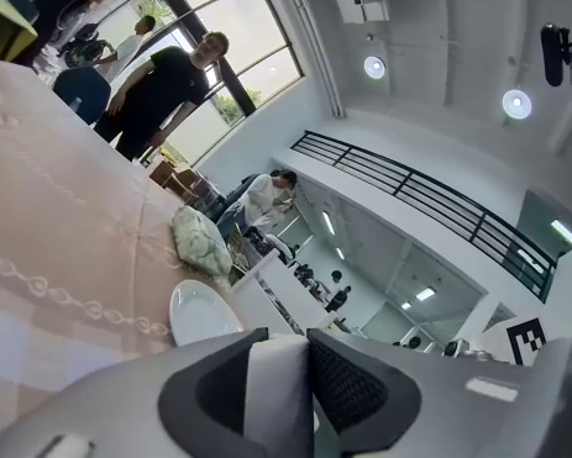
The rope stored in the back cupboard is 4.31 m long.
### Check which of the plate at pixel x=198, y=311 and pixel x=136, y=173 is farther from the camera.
Pixel x=136, y=173.

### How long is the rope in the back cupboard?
4.31 m

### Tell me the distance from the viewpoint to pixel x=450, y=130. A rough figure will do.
About 3104 millimetres.

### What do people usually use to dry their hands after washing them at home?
A hand towel

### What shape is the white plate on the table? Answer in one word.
Round

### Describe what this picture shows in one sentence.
A tilted wide-angle view from a gripper shows a white plate on a cloth-covered table, with several people in a bright room that has large windows and a balcony with a dark railing.

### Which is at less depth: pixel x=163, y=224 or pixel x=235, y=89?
Pixel x=163, y=224.

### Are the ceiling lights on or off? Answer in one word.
On

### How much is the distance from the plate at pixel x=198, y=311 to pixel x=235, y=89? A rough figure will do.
About 4709 millimetres.

